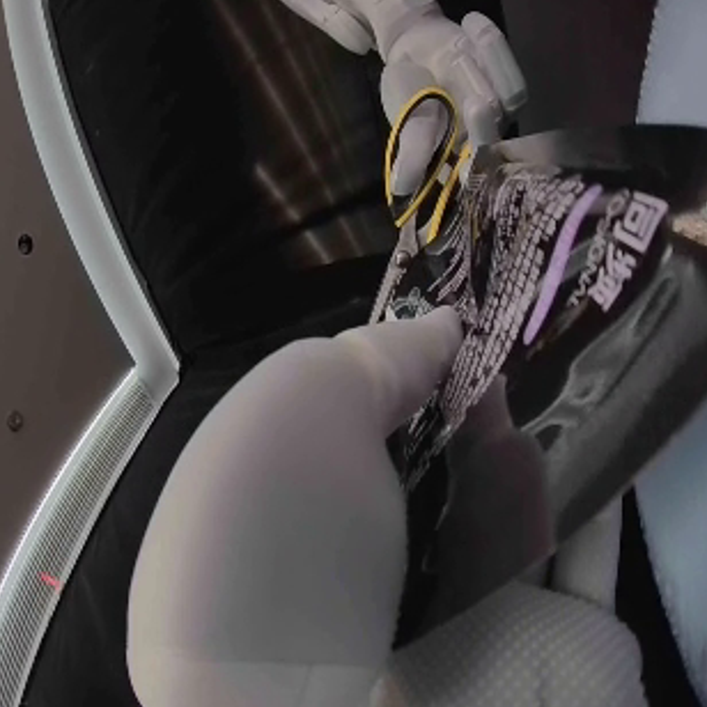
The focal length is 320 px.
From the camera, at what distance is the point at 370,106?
879 mm

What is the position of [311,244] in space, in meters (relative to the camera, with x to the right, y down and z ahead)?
(-0.156, -0.322, 1.128)

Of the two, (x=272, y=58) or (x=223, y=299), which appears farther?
(x=223, y=299)

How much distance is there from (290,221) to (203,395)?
69.0cm

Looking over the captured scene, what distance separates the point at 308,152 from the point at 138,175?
672 millimetres

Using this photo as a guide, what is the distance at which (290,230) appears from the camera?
1.108 metres

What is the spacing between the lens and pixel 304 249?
1.140 meters

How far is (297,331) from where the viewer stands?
1.248m

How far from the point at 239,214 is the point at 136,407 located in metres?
0.796

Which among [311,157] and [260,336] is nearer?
[311,157]

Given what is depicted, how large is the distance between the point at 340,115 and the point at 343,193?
209 millimetres

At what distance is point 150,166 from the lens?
984 millimetres

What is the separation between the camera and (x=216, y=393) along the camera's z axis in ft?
4.060

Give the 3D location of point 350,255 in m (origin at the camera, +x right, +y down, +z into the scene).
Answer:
(-0.014, -0.288, 1.137)

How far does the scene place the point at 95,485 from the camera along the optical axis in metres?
0.921

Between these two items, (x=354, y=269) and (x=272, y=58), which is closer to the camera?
(x=272, y=58)

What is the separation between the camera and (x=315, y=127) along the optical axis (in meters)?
0.928
